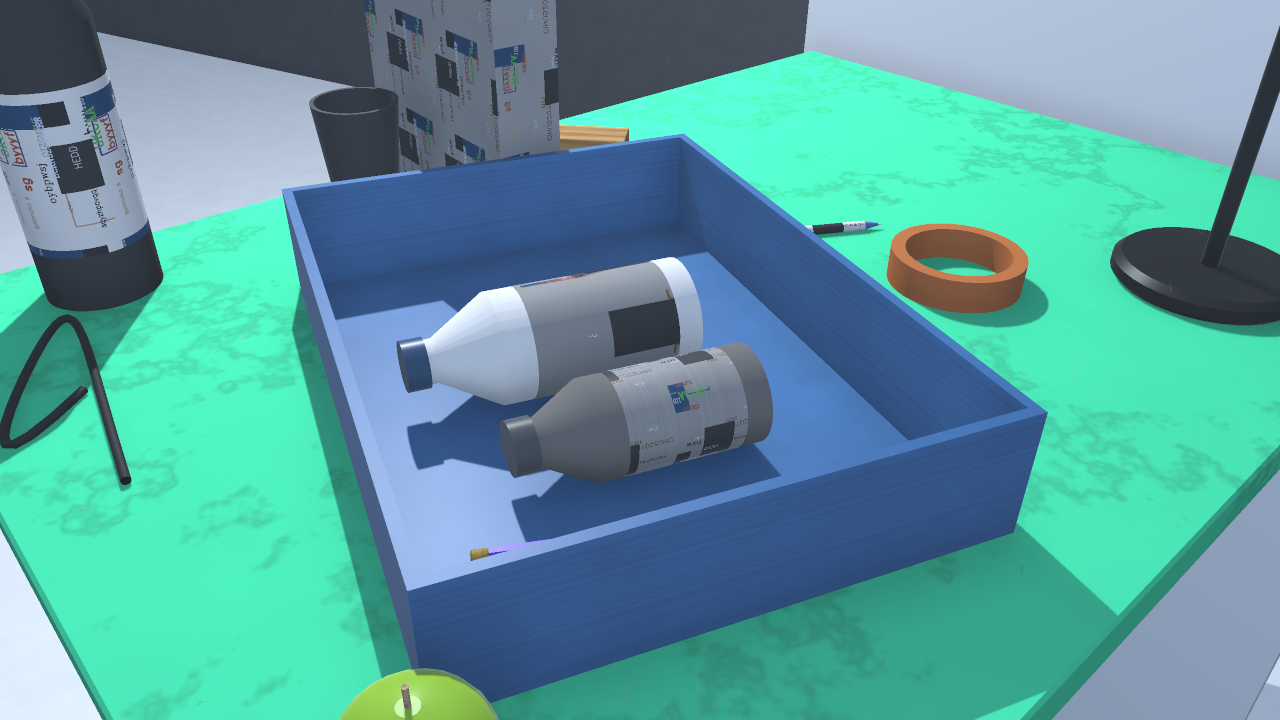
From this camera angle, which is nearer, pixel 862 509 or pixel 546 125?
pixel 862 509

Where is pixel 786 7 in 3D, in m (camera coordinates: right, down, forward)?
(0.417, -1.003, 2.851)

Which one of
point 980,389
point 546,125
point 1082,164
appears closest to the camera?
point 980,389

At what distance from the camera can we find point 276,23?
12.664 feet

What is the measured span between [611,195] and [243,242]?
0.287m

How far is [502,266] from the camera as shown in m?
0.741

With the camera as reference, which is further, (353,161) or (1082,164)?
(1082,164)

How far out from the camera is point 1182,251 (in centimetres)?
74.3

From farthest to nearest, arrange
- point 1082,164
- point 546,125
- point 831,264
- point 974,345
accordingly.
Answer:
point 1082,164 → point 546,125 → point 974,345 → point 831,264

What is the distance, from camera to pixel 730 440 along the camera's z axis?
0.531 m

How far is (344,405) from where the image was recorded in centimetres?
50.1

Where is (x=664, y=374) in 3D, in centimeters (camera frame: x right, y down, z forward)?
(1.3, 0.8, 52.0)

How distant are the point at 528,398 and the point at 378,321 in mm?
153

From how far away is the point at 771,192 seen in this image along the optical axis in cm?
87.1

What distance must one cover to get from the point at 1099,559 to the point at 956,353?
0.122 meters

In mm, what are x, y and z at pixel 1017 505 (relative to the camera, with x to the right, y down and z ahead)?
(187, 72, 497)

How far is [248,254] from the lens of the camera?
0.759 meters

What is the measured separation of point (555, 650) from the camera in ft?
1.365

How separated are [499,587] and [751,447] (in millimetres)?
214

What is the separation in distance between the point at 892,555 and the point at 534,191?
0.398 meters

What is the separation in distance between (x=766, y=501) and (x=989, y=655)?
125 mm

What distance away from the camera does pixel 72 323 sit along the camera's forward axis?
66.1 centimetres

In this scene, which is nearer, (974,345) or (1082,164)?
(974,345)
